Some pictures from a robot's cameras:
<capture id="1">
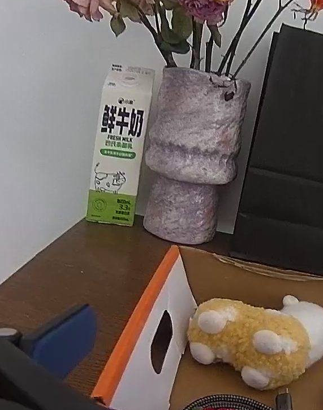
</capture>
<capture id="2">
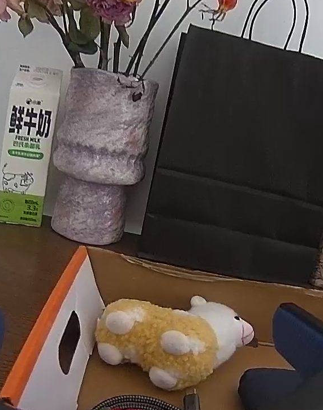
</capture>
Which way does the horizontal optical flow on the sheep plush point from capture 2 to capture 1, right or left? Right.
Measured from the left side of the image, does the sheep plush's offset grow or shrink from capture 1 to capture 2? Shrink.
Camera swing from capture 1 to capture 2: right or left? Right.
